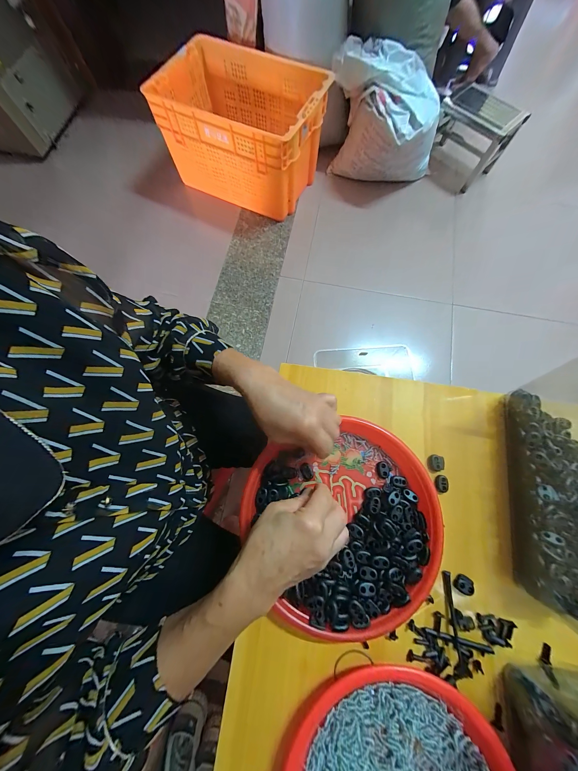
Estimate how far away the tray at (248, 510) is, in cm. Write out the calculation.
Edge pixels: (342, 416), (340, 643)
True span ~ 28.3 cm
Apparent span = sqrt((342 - 340)**2 + (643 - 416)**2) = 227 px
Focal length ~ 240 px
Distance = focal length * true span / apparent span = 240 * 28.3 / 227 = 29.9 cm
